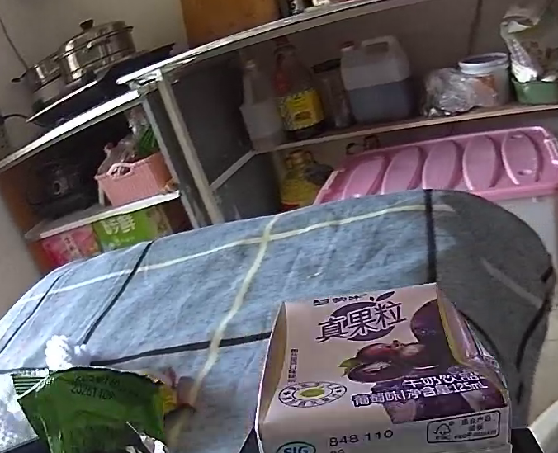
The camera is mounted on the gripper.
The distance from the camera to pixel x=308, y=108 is 133.0 cm.
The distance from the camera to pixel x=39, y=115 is 127.3 cm.
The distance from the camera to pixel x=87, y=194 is 145.3 cm.
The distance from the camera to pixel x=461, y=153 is 111.7 cm.
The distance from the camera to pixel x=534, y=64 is 103.4 cm.
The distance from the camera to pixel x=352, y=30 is 128.6 cm.
